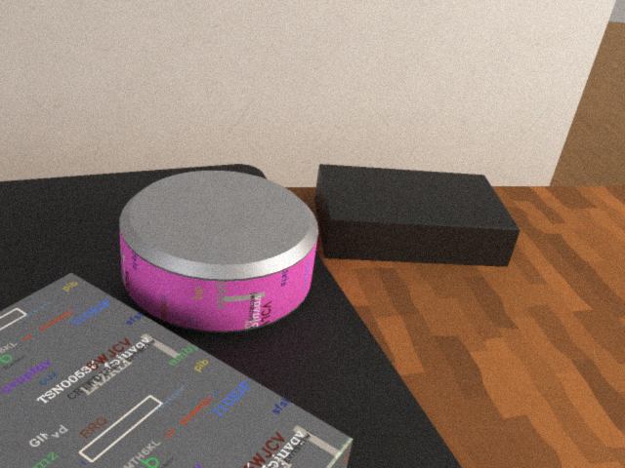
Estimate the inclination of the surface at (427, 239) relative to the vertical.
about 0 deg
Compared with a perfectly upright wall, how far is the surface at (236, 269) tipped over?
about 46 deg
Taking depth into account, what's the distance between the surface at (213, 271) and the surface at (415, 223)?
about 11 centimetres
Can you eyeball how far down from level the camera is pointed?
about 33 deg
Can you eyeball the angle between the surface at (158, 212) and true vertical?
about 90 deg
